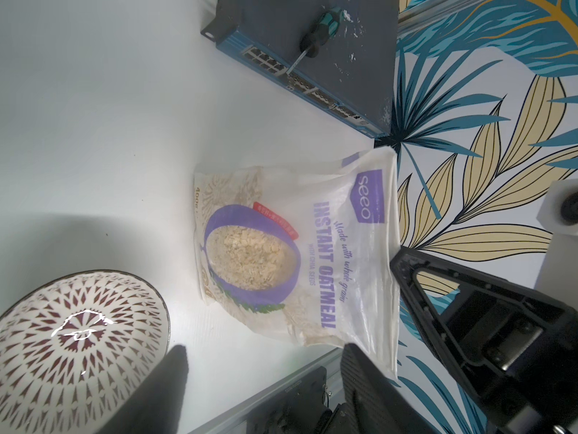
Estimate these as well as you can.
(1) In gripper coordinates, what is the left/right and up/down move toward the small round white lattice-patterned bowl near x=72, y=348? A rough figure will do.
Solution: Left 6 in and down 4 in.
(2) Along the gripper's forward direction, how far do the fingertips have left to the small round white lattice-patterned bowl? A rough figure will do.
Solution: Approx. 3 in.
